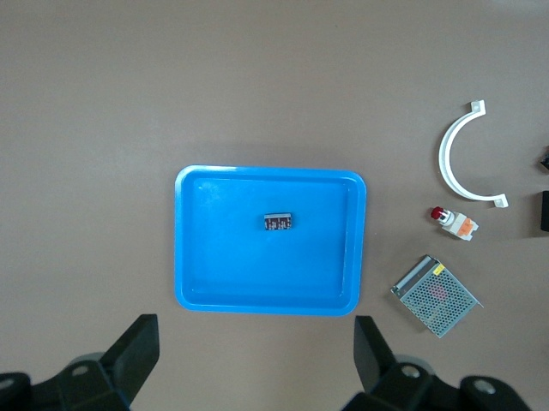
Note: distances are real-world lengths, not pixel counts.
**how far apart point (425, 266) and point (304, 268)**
approximately 22.2 centimetres

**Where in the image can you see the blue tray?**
(267, 304)

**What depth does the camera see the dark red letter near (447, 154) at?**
not found

